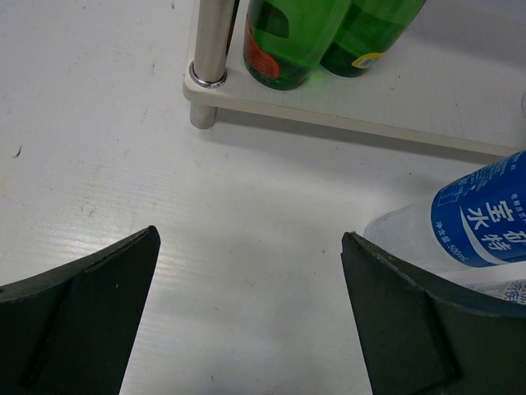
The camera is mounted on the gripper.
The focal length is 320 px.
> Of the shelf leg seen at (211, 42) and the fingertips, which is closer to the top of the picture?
the shelf leg seen at (211, 42)
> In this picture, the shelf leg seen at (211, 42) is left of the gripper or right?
left
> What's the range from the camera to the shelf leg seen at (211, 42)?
22.1 centimetres
